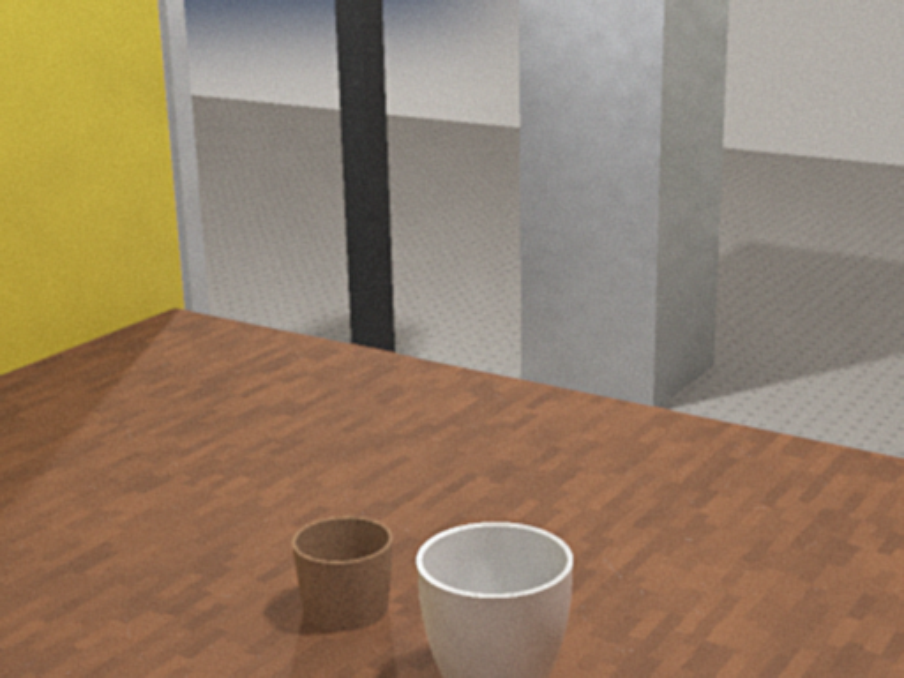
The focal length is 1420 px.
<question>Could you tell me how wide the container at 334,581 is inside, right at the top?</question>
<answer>Around 4.8 centimeters</answer>
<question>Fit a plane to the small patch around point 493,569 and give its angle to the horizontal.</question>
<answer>Around 84 degrees</answer>
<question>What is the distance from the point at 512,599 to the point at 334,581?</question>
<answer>Around 12.3 centimeters</answer>
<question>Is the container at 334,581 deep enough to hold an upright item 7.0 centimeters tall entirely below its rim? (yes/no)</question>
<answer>No</answer>
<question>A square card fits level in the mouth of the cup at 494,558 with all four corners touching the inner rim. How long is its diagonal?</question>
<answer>Around 6.8 centimeters</answer>
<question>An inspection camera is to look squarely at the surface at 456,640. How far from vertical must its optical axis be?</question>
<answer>Around 83 degrees</answer>
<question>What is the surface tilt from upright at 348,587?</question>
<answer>Around 5 degrees</answer>
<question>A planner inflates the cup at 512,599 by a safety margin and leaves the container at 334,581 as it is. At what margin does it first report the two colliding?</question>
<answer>Around 4.5 centimeters</answer>
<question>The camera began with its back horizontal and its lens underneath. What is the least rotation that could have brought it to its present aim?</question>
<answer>Around 71 degrees</answer>
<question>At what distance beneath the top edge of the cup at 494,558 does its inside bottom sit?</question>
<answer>Around 6.0 centimeters</answer>
